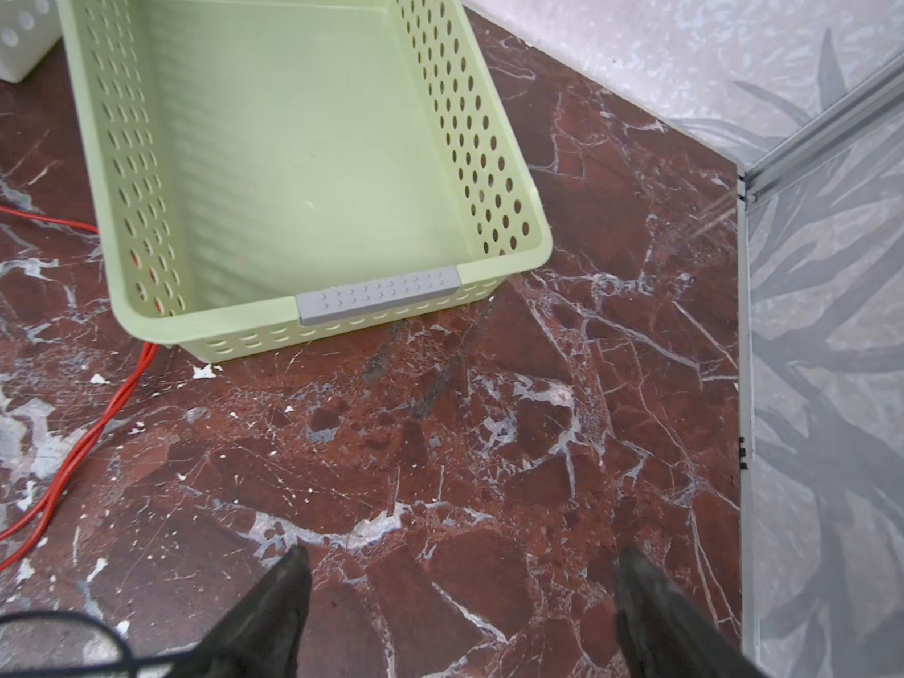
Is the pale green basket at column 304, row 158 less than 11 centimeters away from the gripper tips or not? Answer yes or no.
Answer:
no
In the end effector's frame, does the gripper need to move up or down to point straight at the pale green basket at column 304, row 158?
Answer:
up
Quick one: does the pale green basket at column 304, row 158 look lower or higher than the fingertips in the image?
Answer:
higher
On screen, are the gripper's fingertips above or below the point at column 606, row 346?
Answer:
below
